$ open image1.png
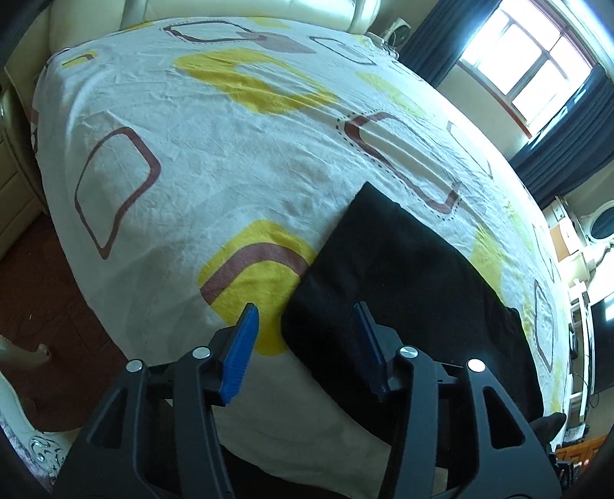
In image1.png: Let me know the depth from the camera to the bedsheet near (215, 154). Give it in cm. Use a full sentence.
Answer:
The distance between the lens and the bedsheet near (215, 154) is 18.6 centimeters.
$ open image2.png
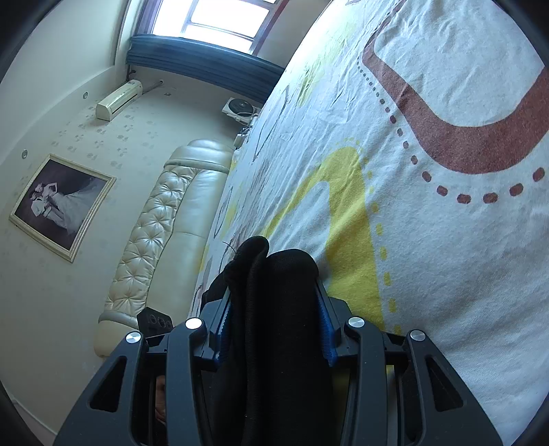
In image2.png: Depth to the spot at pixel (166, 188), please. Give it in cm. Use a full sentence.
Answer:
The spot at pixel (166, 188) has a depth from the camera of 137.1 centimeters.
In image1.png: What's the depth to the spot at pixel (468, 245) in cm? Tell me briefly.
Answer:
The depth of the spot at pixel (468, 245) is 27.6 centimeters.
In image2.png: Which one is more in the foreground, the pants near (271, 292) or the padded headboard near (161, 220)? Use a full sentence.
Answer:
Of the pants near (271, 292) and the padded headboard near (161, 220), nearest the camera position is the pants.
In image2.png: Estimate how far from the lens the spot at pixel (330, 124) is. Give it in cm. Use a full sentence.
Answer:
The distance from the camera to the spot at pixel (330, 124) is 18.6 centimeters.
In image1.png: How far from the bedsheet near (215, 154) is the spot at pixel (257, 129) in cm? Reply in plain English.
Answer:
Straight-line distance, the spot at pixel (257, 129) to the bedsheet near (215, 154): 6.1 centimeters.
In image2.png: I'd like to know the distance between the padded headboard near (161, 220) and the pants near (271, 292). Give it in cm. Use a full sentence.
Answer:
Measured point to point, the padded headboard near (161, 220) and the pants near (271, 292) are 135.3 centimeters apart.
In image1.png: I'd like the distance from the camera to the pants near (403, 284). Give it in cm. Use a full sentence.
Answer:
The estimated depth of the pants near (403, 284) from the camera is 16.8 centimeters.
